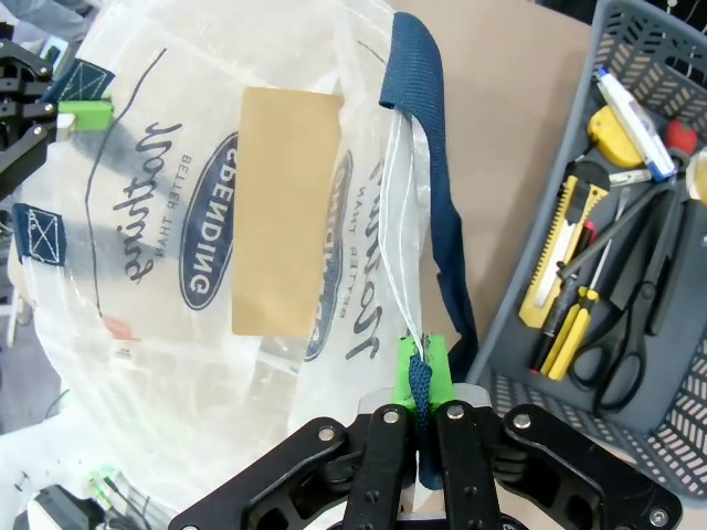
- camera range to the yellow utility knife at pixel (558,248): 0.272 m.
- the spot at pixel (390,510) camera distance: 0.071 m.
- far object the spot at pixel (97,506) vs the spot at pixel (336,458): The spot at pixel (97,506).
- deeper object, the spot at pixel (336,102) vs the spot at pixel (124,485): The spot at pixel (124,485).
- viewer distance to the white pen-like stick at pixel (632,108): 0.241 m.
